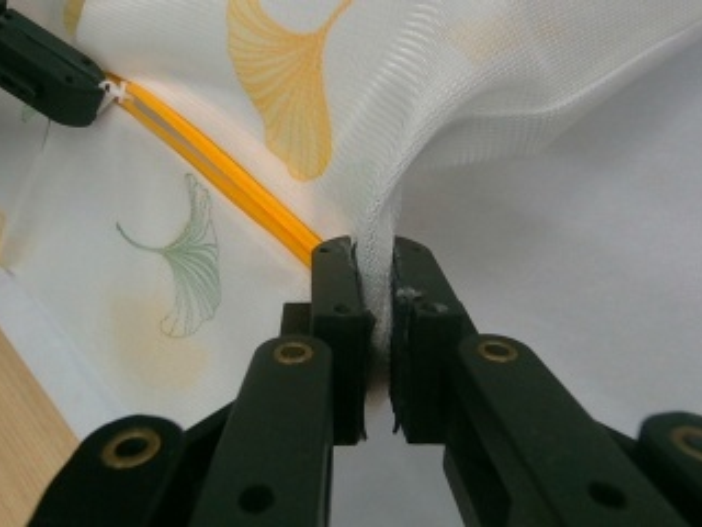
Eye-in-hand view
Q: Is the surface at (44, 58) more than 96 millimeters from where the picture was taken?
(A) No
(B) Yes
A: (B) Yes
Q: how far the surface at (16, 301) from the surface at (34, 58)
(A) 107 millimeters
(B) 160 millimeters
A: (A) 107 millimeters
Q: How far apart, point to point, are the surface at (354, 275) and the surface at (632, 363)?
(A) 84 millimeters
(B) 21 millimeters
(C) 33 millimeters
(D) 53 millimeters
A: (A) 84 millimeters
Q: Is it the surface at (34, 58) or the surface at (16, 301) that's farther from the camera?
(A) the surface at (16, 301)
(B) the surface at (34, 58)
A: (A) the surface at (16, 301)
